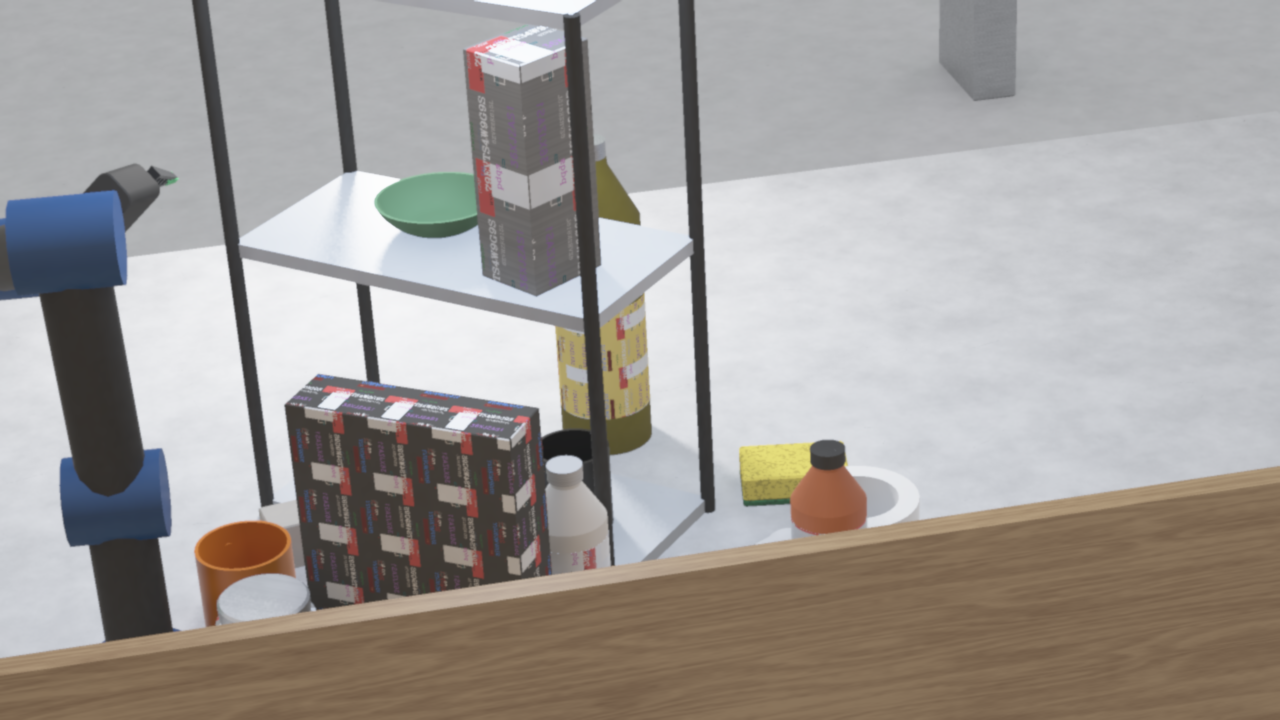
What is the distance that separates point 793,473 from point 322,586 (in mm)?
495

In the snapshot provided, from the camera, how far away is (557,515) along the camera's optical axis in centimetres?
211.6

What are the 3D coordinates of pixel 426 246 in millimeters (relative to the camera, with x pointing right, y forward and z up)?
(-188, 2248, 100)

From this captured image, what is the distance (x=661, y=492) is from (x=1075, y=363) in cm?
48.8

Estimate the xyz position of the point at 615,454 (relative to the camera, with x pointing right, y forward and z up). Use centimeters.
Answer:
(-2.4, 246.5, -9.1)

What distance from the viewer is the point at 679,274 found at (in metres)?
2.82

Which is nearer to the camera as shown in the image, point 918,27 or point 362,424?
point 362,424

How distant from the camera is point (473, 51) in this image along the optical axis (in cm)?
208.5

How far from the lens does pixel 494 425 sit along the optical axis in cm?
195.6

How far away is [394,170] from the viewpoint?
485.7cm

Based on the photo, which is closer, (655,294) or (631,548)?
(631,548)

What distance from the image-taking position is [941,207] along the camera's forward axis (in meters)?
2.95

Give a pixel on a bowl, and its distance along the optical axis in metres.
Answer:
[430,204], 2.313 metres

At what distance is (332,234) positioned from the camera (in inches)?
89.82

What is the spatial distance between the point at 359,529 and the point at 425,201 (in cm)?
39.7

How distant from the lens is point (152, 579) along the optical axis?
2079 mm

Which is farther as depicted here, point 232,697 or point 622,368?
point 622,368

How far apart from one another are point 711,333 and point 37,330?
73.6 cm
